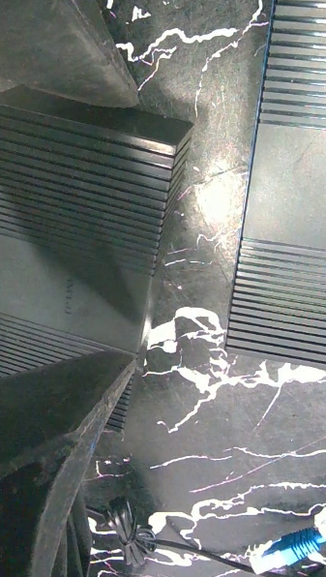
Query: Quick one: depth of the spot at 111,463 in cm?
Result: about 27.8 centimeters
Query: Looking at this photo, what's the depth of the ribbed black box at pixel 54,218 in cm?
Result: about 14.9 centimeters
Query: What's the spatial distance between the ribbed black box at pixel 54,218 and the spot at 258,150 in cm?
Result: about 7.5 centimeters
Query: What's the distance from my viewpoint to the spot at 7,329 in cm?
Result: about 18.7 centimeters
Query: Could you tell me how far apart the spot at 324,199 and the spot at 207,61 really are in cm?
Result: about 6.0 centimeters
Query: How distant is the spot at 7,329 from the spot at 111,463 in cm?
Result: about 13.4 centimeters
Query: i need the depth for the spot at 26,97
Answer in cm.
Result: about 13.8 centimeters
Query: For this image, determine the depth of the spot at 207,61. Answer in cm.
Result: about 13.1 centimeters
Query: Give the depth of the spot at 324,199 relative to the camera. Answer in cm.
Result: about 12.4 centimeters
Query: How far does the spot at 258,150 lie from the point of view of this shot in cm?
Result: about 12.0 centimeters
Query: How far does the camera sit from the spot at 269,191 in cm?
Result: about 12.6 centimeters
